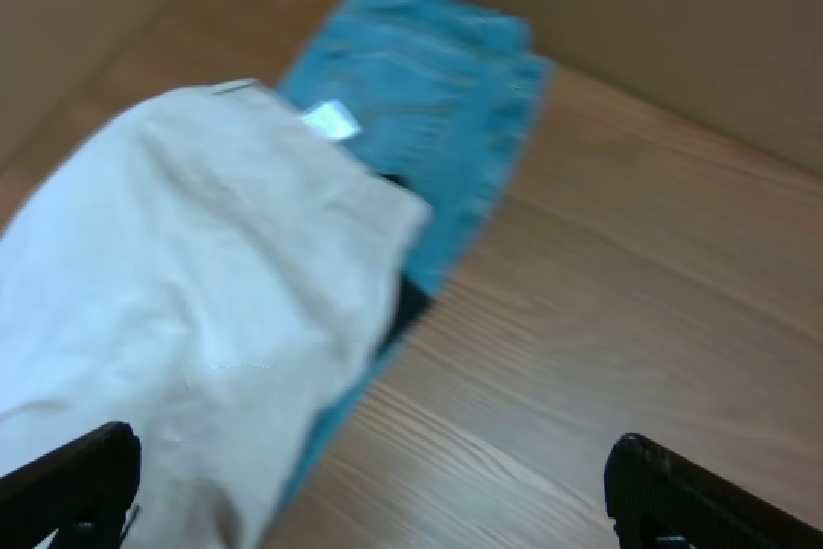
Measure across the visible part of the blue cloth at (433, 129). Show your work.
True span ≈ 22.8 cm
Edges: (308, 46), (508, 179)
Apparent span = √((508 - 308)² + (179 - 46)²) = 240 px
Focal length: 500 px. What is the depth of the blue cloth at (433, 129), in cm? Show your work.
Distance from the camera = focal length × true span / apparent span = 500 × 22.8 / 240 = 47.5 cm
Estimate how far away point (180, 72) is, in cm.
49.0
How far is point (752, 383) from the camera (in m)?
0.399
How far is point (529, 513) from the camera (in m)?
0.360
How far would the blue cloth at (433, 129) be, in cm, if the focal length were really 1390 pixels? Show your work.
Distance from the camera = focal length × true span / apparent span = 1390 × 22.8 / 240 = 132.1 cm
